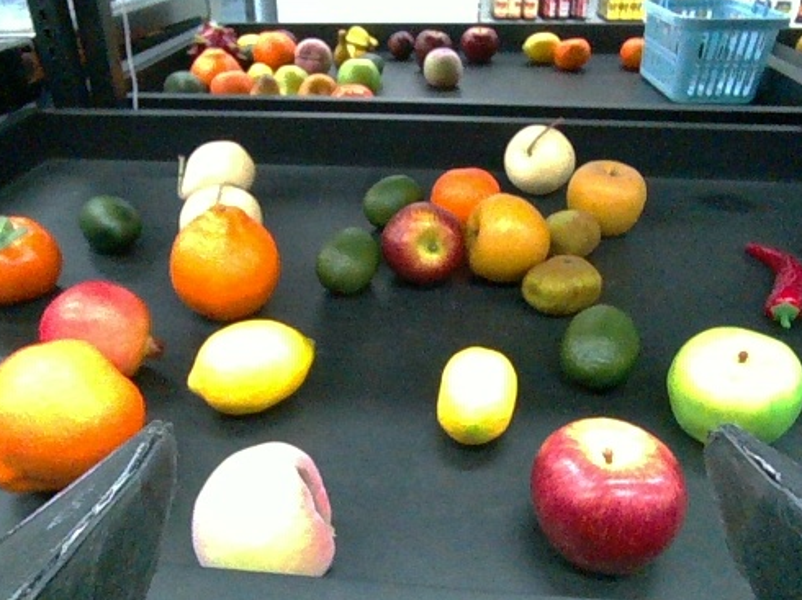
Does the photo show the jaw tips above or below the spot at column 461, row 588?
The jaw tips appear above the spot at column 461, row 588 in the photo.
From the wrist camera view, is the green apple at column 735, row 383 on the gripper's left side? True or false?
false
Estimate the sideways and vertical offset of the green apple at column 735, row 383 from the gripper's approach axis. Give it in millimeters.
The sideways and vertical offset from the gripper's axis to the green apple at column 735, row 383 is 225 mm to the right and 192 mm down.
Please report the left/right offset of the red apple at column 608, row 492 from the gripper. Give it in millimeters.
Just about 109 mm to the right.
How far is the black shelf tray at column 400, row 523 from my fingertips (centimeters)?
32.9 cm, roughly.
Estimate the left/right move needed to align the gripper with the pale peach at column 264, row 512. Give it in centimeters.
I'd say 6.9 cm to the left.
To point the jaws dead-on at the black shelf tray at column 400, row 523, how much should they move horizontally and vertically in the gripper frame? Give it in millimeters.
It's 2 mm to the right and 255 mm down in the gripper's frame.
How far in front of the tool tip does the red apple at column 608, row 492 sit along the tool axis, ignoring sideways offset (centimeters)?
Something like 16.8 cm.
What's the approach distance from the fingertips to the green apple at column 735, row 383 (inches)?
10.6 in forward.
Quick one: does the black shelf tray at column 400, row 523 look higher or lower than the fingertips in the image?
In the image, the black shelf tray at column 400, row 523 appears lower than the fingertips.
